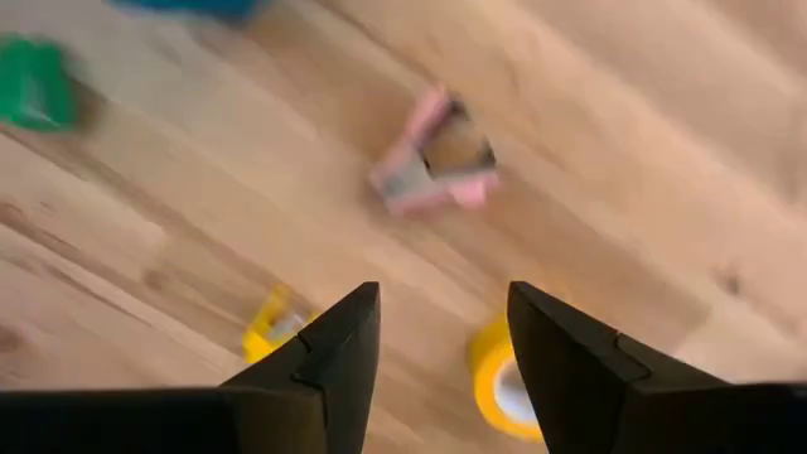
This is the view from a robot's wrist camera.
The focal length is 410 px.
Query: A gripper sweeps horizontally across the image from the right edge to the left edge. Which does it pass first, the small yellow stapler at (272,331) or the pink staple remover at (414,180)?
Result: The pink staple remover
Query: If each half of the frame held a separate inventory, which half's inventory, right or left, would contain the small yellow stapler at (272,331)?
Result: Left
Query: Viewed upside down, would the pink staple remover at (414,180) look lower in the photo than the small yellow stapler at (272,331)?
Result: Yes
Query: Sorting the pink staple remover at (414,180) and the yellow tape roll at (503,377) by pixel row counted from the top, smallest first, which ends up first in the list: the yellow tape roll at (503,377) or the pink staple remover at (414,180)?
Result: The pink staple remover
